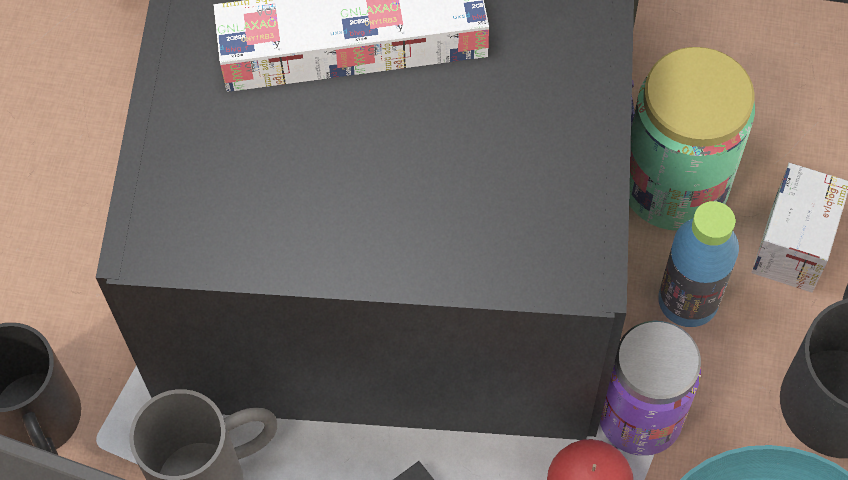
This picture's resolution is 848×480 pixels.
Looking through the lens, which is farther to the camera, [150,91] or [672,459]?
[672,459]

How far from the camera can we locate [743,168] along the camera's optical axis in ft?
4.340

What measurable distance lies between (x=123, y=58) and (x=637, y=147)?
0.469m

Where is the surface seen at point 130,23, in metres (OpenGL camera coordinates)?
(-0.263, 0.194, -1.399)

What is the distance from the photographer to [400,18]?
1.069 meters

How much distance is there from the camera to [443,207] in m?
1.046

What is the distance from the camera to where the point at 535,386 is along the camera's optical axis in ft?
3.686

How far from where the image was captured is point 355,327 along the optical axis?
3.461 feet

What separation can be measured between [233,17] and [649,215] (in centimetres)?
40.3

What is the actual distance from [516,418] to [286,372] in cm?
18.0

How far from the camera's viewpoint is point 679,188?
122.8cm

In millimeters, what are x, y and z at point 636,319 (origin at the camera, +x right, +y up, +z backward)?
(171, -64, -1261)

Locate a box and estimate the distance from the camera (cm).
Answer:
[342, 37], 106.3 cm

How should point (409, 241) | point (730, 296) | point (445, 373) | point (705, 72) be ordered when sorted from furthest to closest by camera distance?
1. point (730, 296)
2. point (705, 72)
3. point (445, 373)
4. point (409, 241)

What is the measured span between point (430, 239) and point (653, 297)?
301 mm

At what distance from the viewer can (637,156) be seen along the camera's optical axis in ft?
4.052

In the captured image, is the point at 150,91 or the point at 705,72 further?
the point at 705,72

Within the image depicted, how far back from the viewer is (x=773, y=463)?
3.813ft
